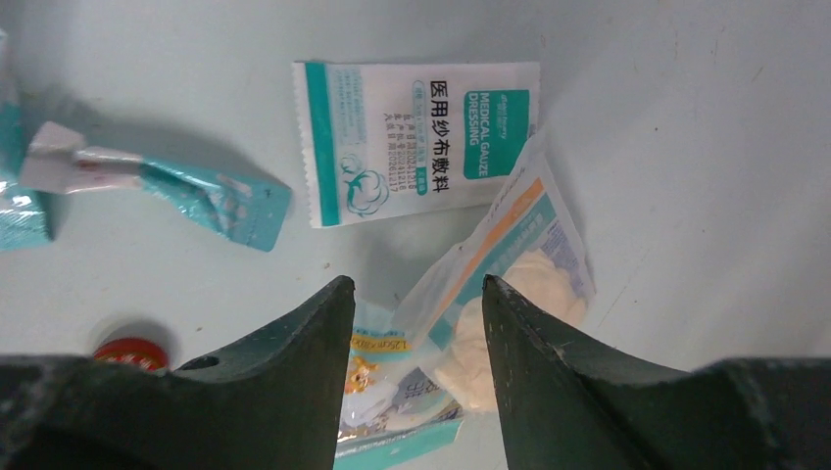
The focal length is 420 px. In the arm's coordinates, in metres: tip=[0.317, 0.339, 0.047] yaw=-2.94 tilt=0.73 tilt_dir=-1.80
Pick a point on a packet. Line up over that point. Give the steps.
Packet: pixel (416, 131)
Going straight down, the gripper lands at: (417, 285)
Gap right in the image ~ 0.010 m
Gap up in the image ~ 0.053 m
Image right, in the arm's axes = (cos(yaw), sin(yaw)) = (cos(-2.94), sin(-2.94)) = (-0.980, -0.200)
Image up, in the arm's axes = (-sin(yaw), cos(yaw)) = (0.200, -0.980)
Move = gap right * image right + gap up * image up = 0.010 * (-0.980, -0.200) + 0.053 * (0.200, -0.980) = (0.001, -0.054) m
Goal = tip + move = (0.317, 0.339) + (0.001, -0.054) = (0.318, 0.285) m
Distance to move = sqrt(0.001**2 + (-0.054)**2) = 0.054 m
Lined up before moving (within 0.02 m)? 0.054 >= 0.02, so no
